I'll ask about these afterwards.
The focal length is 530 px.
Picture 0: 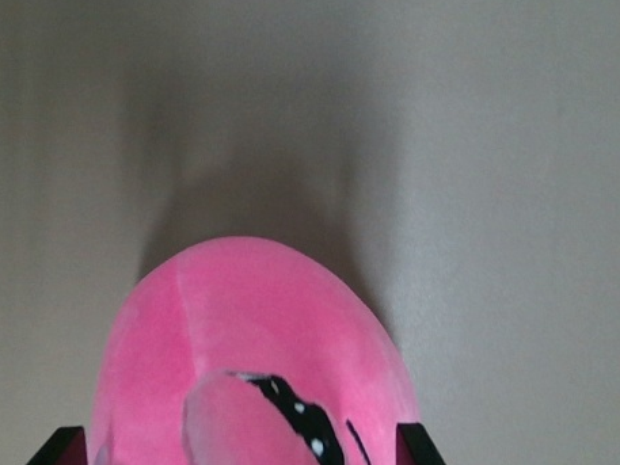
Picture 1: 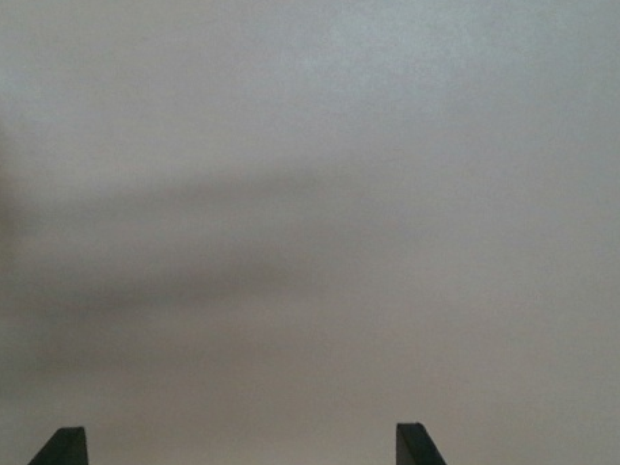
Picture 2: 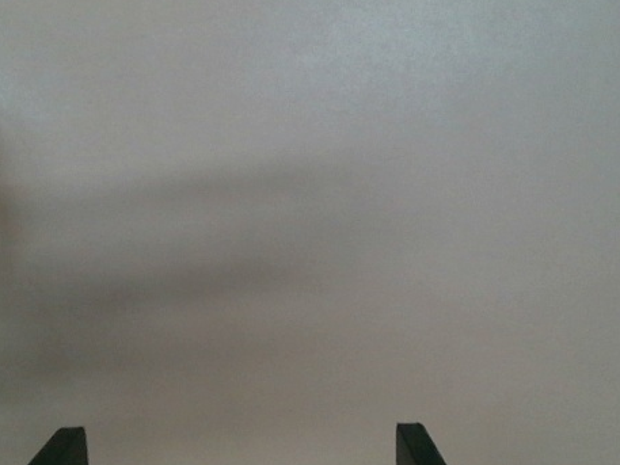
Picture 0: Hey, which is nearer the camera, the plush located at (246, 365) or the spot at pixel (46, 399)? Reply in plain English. Looks like the plush located at (246, 365).
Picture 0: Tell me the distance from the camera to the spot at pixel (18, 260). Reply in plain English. Depth: 32.0 centimetres.
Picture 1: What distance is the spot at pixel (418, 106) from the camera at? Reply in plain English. Its depth is about 55.2 centimetres.
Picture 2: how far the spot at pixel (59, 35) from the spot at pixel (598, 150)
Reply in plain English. Roughly 56.9 centimetres in a straight line.
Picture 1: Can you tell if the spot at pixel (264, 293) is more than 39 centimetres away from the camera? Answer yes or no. Yes
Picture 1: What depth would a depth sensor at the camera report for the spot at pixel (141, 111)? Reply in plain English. Around 55.5 centimetres.
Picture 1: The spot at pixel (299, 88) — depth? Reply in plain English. 54.9 centimetres or so.
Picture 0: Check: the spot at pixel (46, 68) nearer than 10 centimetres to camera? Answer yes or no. No
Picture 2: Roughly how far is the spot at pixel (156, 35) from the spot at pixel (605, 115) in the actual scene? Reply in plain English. I'd say 46.3 centimetres.
